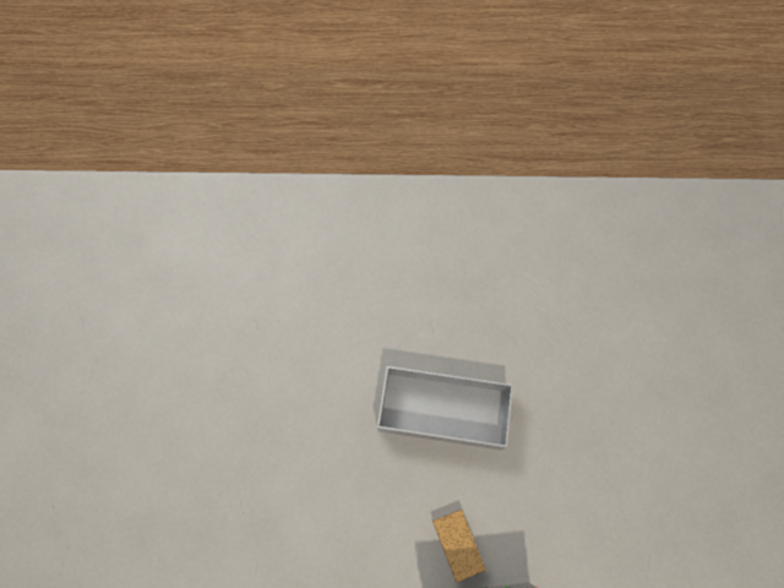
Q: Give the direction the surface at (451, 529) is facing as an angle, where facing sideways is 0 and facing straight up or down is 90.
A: 90°.
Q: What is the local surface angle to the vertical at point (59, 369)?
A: 90°.
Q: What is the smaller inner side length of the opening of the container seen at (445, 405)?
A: 2.3 inches.
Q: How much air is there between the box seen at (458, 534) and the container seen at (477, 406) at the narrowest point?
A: 2.4 inches.
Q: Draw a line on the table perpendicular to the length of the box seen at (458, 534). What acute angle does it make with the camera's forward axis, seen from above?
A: 69°.
